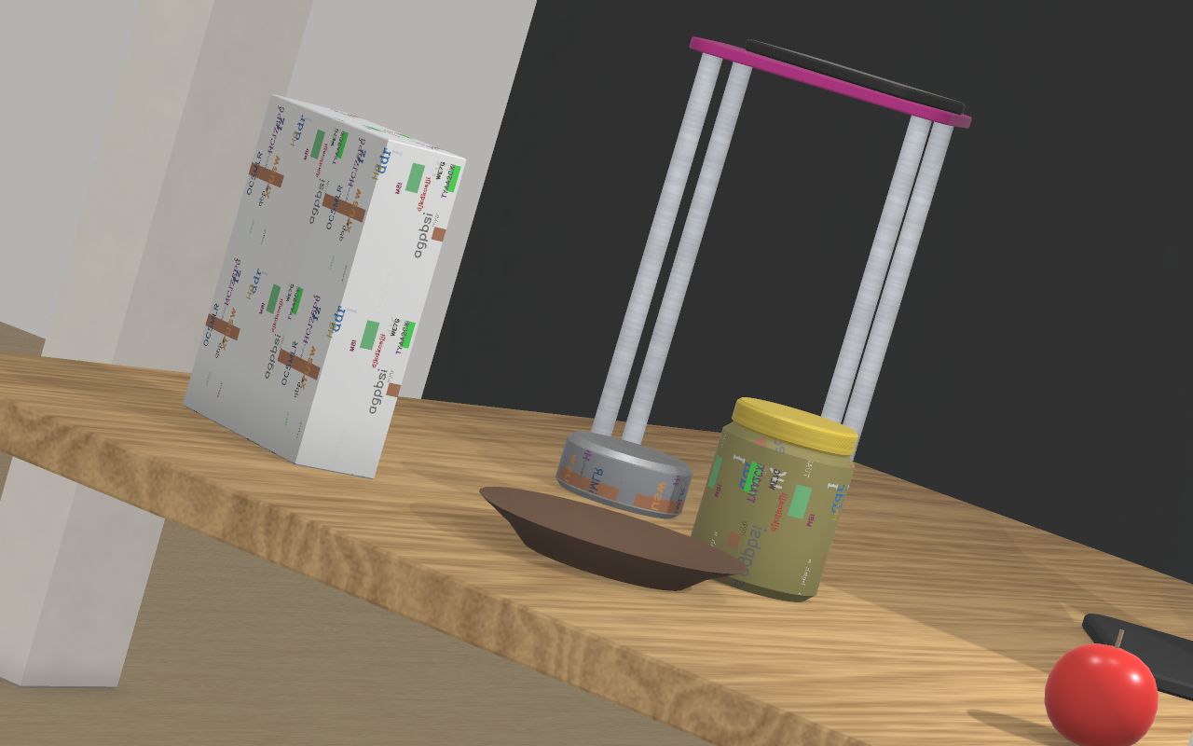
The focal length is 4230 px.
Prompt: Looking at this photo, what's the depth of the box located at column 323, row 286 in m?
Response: about 2.49 m

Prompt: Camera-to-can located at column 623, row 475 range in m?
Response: about 2.70 m

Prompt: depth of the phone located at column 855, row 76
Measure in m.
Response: about 2.77 m

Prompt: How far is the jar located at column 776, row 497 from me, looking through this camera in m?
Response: about 2.49 m

